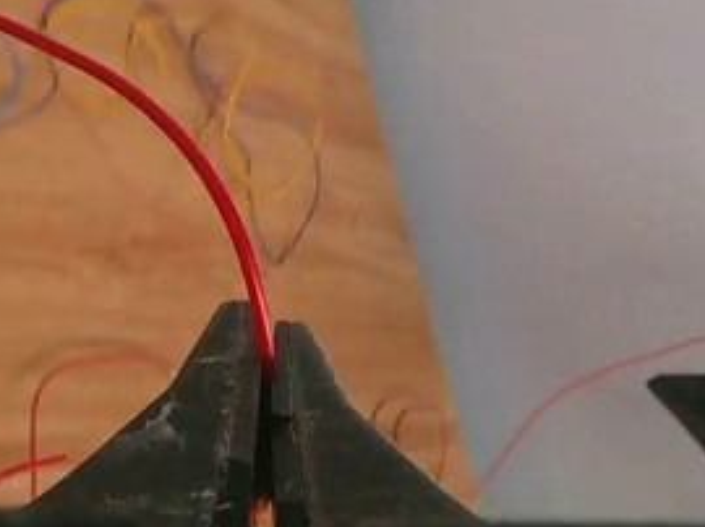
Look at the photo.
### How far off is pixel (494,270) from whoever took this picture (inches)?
about 37.2 in

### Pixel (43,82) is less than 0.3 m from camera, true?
nope

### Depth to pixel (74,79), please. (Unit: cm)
about 53.9 cm

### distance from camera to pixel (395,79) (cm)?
about 100.7 cm

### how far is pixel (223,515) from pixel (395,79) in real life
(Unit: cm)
about 95.0 cm

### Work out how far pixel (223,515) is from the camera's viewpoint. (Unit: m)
about 0.079 m

